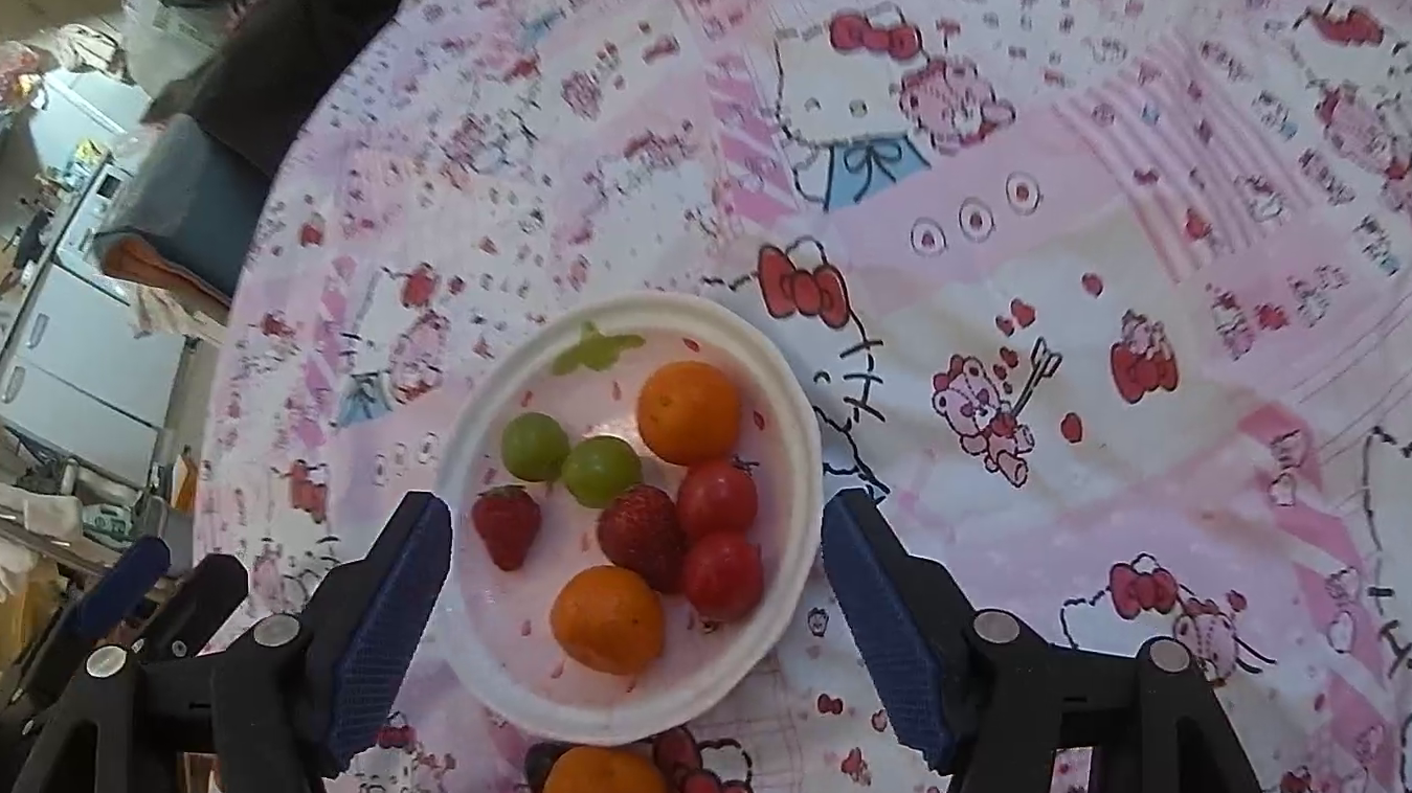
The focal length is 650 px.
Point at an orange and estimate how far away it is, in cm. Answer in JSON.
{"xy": [688, 405], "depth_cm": 24.7}
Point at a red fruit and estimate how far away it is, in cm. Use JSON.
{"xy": [716, 495], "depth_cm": 23.3}
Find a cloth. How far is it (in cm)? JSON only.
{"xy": [1152, 358], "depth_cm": 16.5}
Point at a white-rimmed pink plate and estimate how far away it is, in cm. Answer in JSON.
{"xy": [583, 371], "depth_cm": 31.6}
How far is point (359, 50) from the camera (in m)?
0.884
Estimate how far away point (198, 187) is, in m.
0.527
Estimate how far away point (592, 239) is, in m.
0.343
